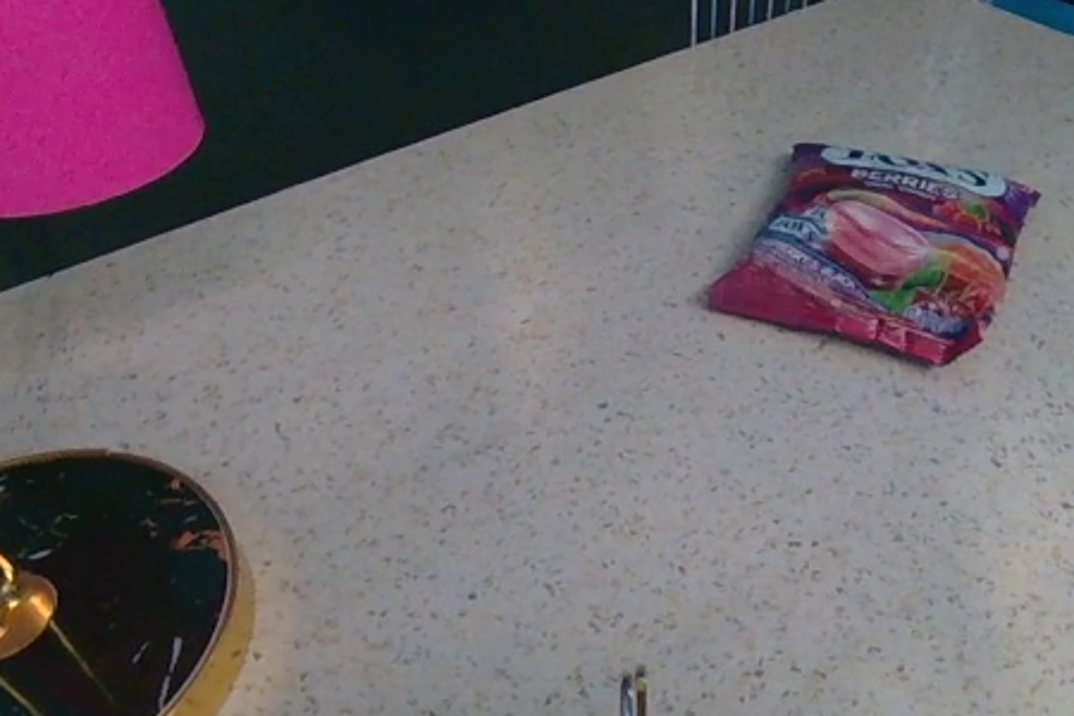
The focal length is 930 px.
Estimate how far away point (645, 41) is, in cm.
62.1
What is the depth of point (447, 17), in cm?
52.5
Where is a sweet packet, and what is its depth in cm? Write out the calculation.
Location: (884, 251)
Endpoints: (768, 221), (1005, 279)
Size in the image = √((1005 − 768)² + (279 − 221)²) = 244 px
Physical size ≈ 11.3 cm
Depth = focal length × physical size / size in the image = 930 × 11.3 / 244 = 43.1 cm
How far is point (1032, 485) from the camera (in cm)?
37.2
